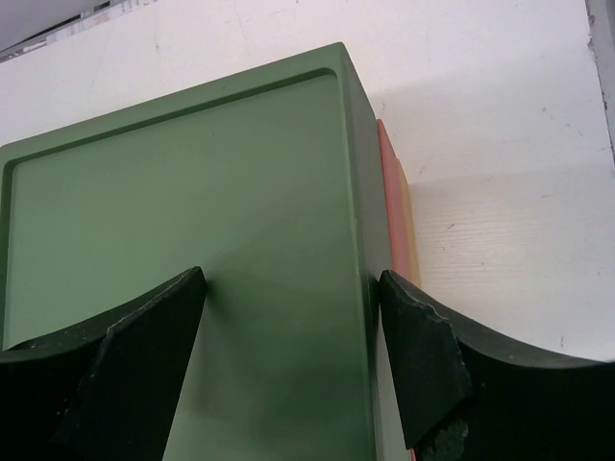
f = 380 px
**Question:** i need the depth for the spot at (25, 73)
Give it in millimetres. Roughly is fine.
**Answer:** 574 mm

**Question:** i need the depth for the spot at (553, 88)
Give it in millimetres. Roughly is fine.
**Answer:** 312 mm

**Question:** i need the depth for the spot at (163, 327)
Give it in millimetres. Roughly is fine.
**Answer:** 108 mm

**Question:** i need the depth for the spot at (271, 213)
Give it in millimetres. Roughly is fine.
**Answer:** 142 mm

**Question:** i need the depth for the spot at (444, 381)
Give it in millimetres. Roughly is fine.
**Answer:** 83 mm

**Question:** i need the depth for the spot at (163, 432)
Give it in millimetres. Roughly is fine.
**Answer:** 110 mm

